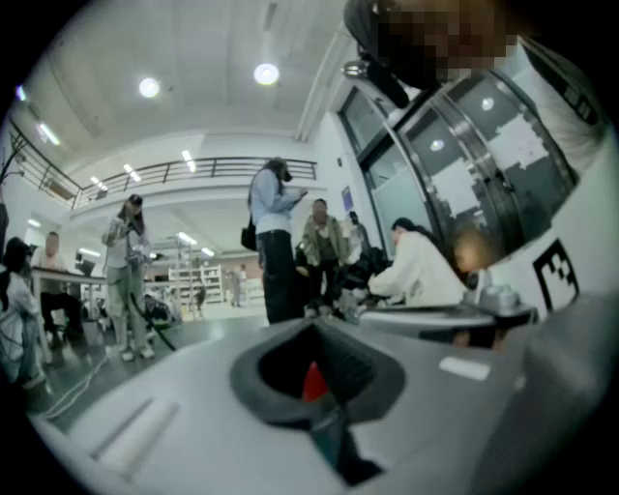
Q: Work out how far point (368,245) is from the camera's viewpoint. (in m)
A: approximately 2.24 m
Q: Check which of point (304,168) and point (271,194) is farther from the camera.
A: point (304,168)
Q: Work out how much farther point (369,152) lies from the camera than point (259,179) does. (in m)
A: approximately 1.42 m
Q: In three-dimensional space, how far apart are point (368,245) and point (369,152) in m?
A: approximately 1.80 m
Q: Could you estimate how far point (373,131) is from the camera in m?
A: approximately 2.31 m
